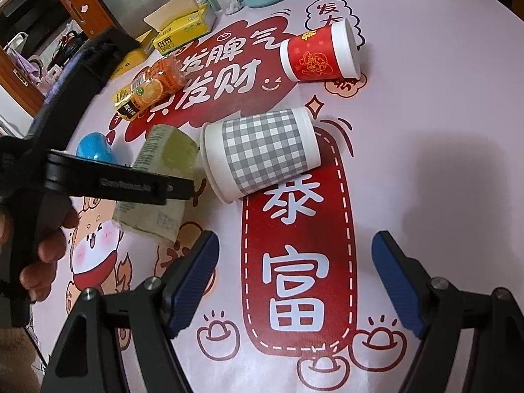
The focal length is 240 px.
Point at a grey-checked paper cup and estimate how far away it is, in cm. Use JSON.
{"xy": [261, 153], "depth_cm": 17.5}
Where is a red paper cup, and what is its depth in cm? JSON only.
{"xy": [320, 55], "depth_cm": 22.5}
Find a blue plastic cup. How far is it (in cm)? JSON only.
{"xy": [95, 147], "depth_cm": 27.3}
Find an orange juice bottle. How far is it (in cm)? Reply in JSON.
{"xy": [147, 85], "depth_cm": 31.2}
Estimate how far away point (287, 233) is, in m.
0.196
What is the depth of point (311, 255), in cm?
18.2
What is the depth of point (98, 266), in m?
0.231
